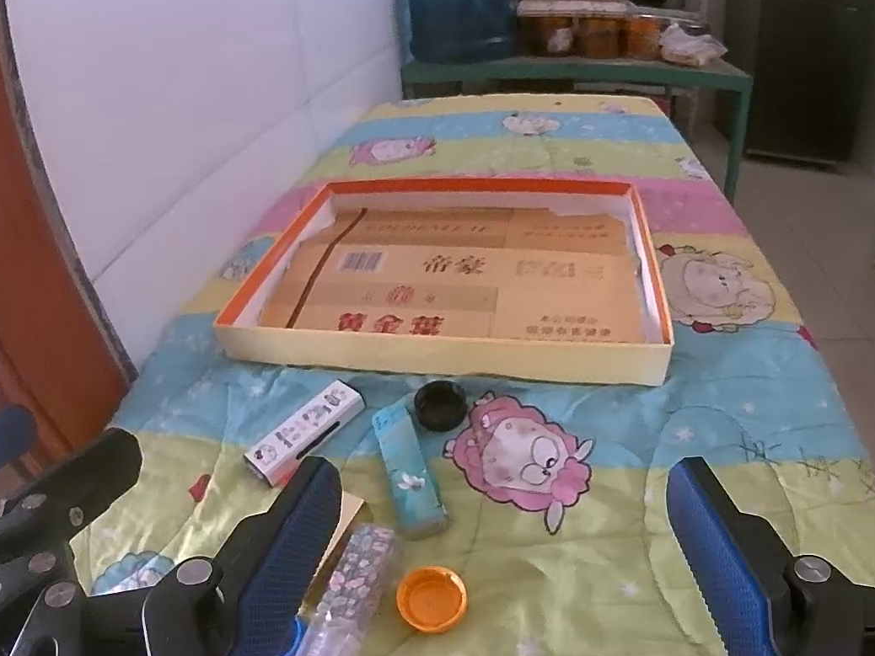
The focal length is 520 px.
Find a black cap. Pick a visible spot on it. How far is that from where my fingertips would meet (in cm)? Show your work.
Where the fingertips would meet: pixel (511, 467), depth ≈ 12.9 cm
Black cap: pixel (441, 405), depth ≈ 29.3 cm
Forward = object depth - fingertip depth = 29.3 - 12.9 = 16.4 cm
Right of the fingertips ≈ -3.8 cm
Down from the fingertips ≈ 1.0 cm
Distance = √(forward² + right² + down²) = √(16.4² + (-3.8)² + 1.0²) = 16.9 cm
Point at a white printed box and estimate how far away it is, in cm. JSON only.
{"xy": [301, 422], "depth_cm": 28.0}
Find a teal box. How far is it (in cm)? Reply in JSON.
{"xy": [409, 463], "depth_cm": 25.8}
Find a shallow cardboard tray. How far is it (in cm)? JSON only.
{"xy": [433, 355], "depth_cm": 30.8}
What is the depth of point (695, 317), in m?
0.360
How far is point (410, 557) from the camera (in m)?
0.226
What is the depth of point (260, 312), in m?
0.370
